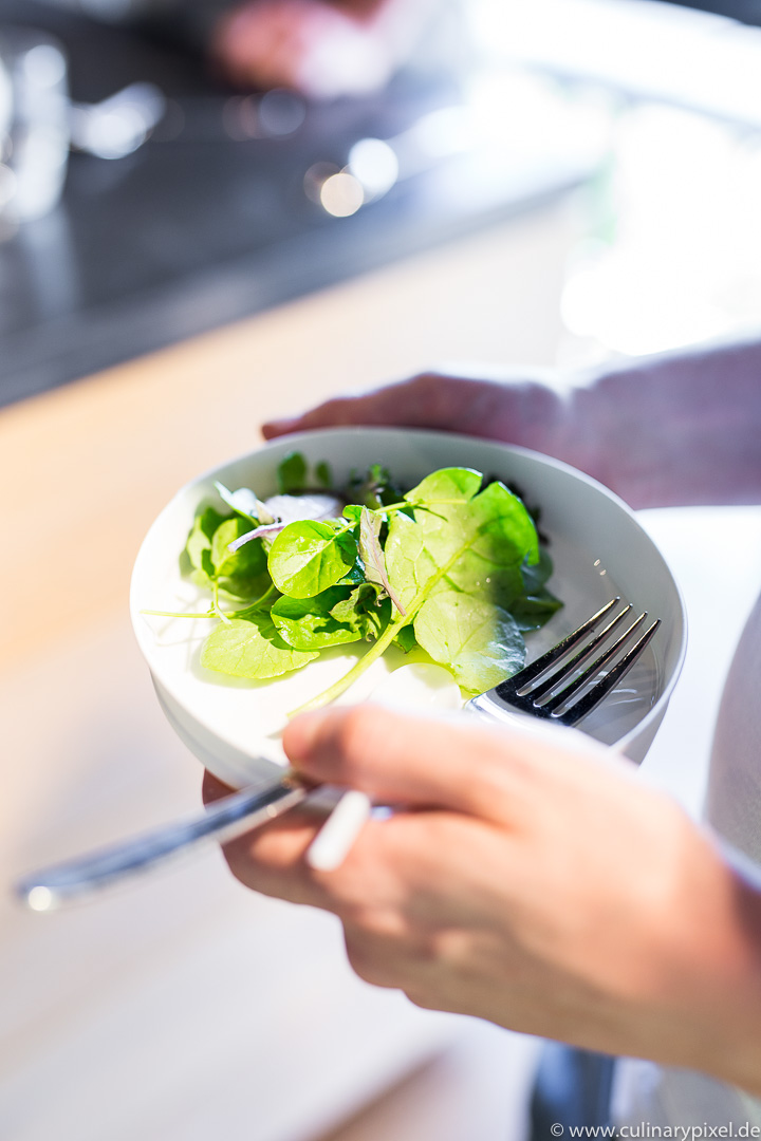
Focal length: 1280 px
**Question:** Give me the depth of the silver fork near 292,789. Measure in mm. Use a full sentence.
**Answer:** Along the camera's viewing axis, the silver fork near 292,789 is 324 mm out.

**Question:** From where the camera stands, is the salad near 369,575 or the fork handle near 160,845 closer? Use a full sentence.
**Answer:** Looking at the salad near 369,575 and the fork handle near 160,845, what sits nearer the lens is the fork handle.

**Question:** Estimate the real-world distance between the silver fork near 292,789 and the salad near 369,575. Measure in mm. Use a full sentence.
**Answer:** The salad near 369,575 lies at a distance from the silver fork near 292,789 of about 66 mm.

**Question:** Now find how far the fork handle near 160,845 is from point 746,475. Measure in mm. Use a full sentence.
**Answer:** The distance from point 746,475 to the fork handle near 160,845 is 324 mm.

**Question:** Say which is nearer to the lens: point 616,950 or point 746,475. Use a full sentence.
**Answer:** Of the two, point 616,950 and point 746,475, the one nearest the camera is point 616,950.

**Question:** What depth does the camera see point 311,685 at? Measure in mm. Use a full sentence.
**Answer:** The range from the camera to point 311,685 is 351 mm.

